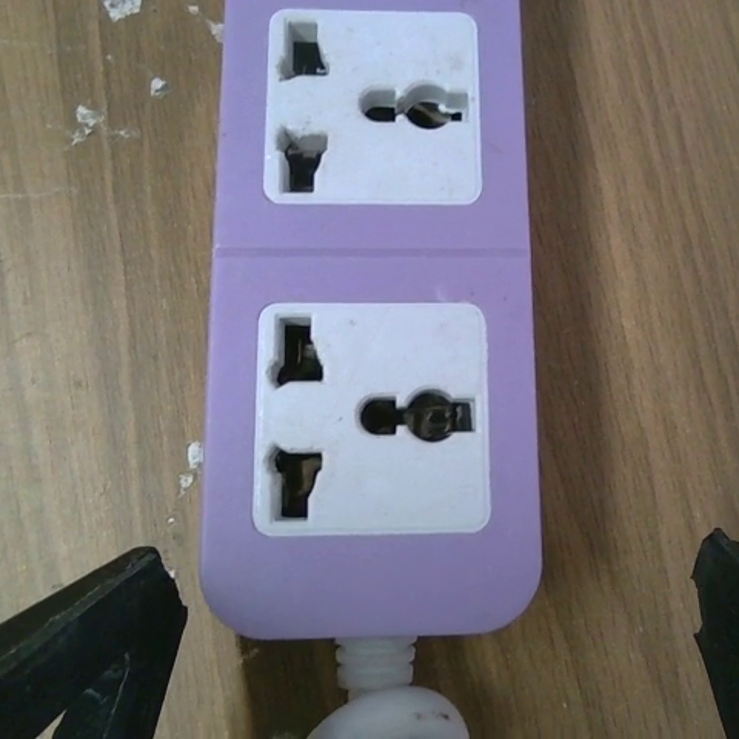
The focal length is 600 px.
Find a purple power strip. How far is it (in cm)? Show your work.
Location: (396, 584)
Edges: (211, 319), (531, 319)
Size in the image = 531 - 211 = 320 px
Physical size ≈ 4.8 cm
Depth = focal length · physical size / size in the image = 600 · 4.8 / 320 = 9.0 cm
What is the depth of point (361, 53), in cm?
9.7
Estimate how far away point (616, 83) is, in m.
0.133
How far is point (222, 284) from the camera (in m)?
0.090
